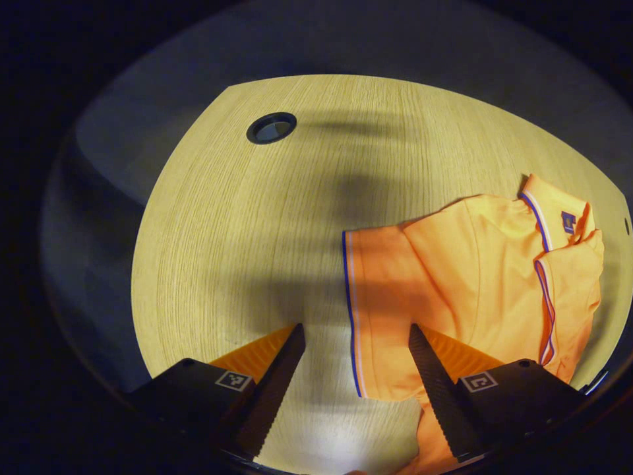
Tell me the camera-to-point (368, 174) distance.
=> Depth: 17.7 cm.
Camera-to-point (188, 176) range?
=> Depth: 20.8 cm.
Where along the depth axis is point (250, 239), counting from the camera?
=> 17.7 cm or so.
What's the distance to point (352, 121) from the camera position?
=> The camera is 19.6 cm from point (352, 121).
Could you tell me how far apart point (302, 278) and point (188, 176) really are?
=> Roughly 19.1 cm in a straight line.
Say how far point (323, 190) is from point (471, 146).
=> It's about 17.9 cm.
